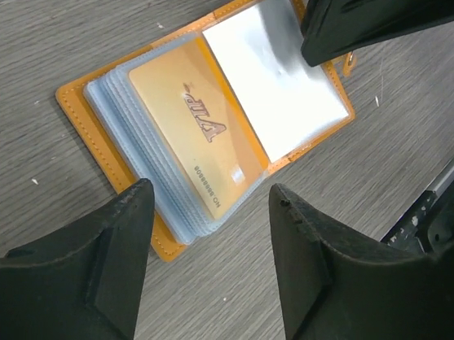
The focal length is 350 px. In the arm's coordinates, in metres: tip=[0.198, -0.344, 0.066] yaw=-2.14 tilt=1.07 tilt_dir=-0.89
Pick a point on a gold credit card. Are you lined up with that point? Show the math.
Gold credit card: pixel (178, 81)
Going straight down, the gripper lands at: (183, 189)
Error right in the image ≈ -0.003 m
Error up in the image ≈ 0.054 m
Image right, in the arm's axes = (cos(yaw), sin(yaw)) = (cos(-2.14), sin(-2.14)) = (-0.539, -0.842)
Image up, in the arm's axes = (-sin(yaw), cos(yaw)) = (0.842, -0.539)
Move = error right × image right + error up × image up = -0.003 × (-0.539, -0.842) + 0.054 × (0.842, -0.539) = (0.047, -0.027) m
Goal = tip + move = (0.198, -0.344) + (0.047, -0.027) = (0.245, -0.371) m
Distance to move = √(0.047² + (-0.027)²) = 0.054 m
Lined up (within 0.02 m)? 0.054 ≥ 0.02, so no
